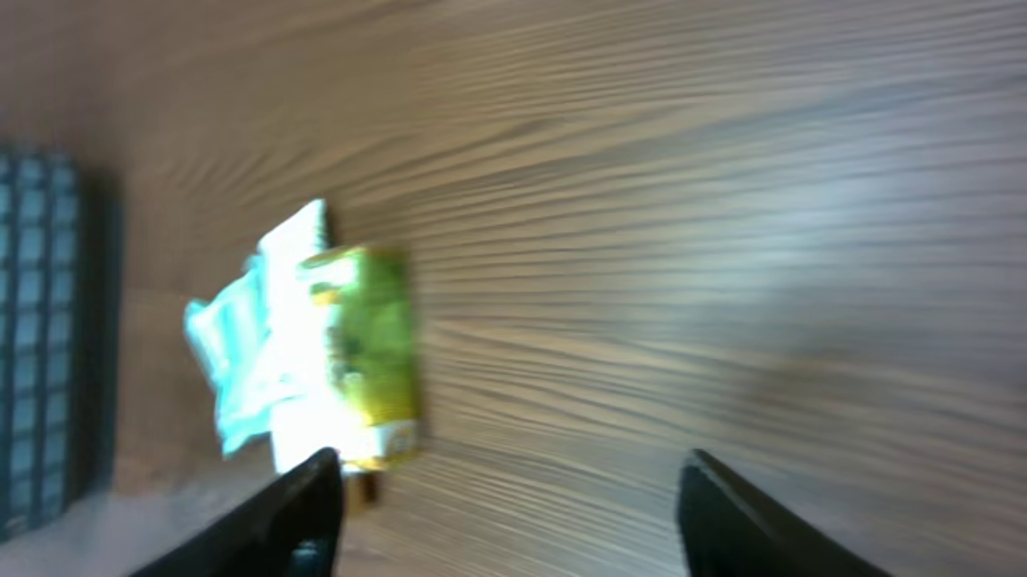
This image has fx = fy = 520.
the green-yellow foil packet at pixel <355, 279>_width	2 inches
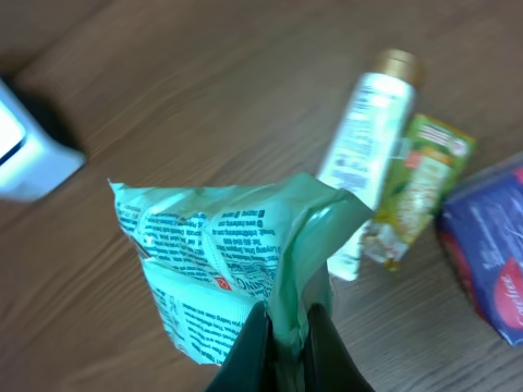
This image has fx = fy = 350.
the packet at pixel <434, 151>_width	2 inches
